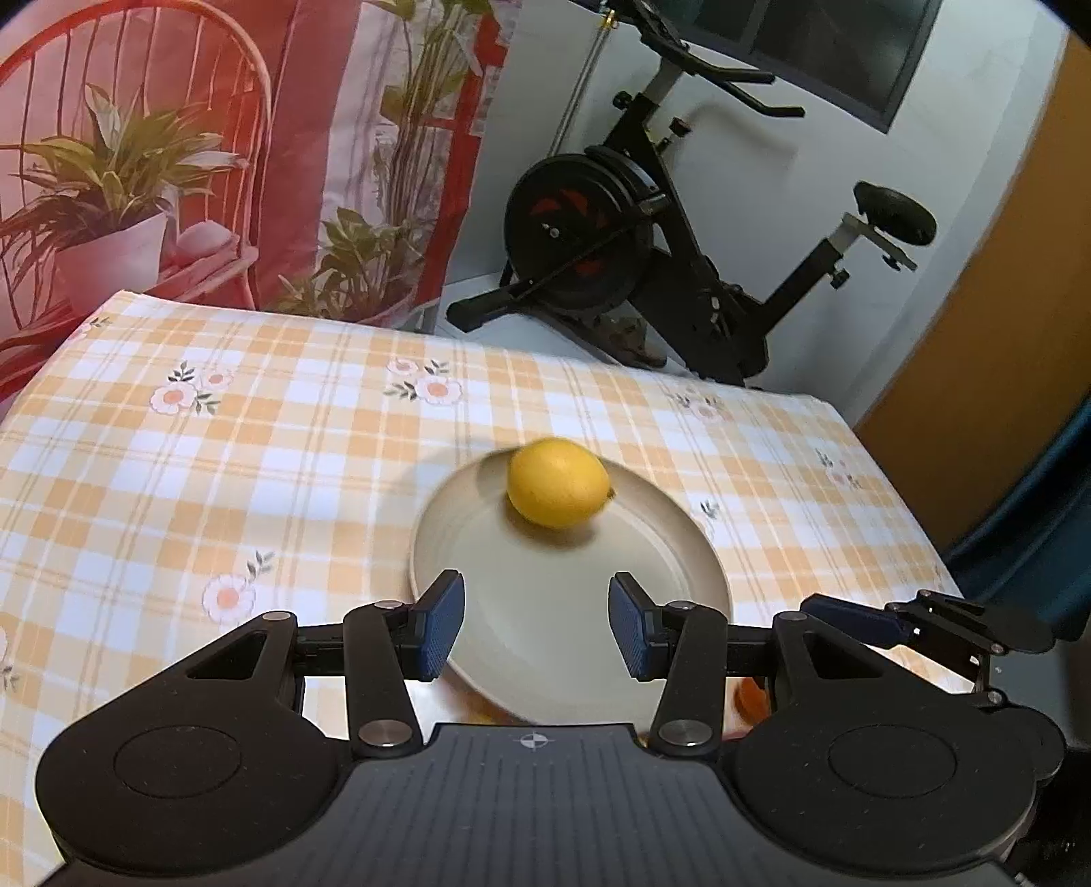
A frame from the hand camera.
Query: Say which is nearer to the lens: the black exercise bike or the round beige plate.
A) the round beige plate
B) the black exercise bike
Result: A) the round beige plate
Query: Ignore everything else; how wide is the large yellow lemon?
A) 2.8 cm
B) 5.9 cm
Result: B) 5.9 cm
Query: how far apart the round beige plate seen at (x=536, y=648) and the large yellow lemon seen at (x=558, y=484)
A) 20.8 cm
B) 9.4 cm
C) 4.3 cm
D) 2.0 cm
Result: B) 9.4 cm
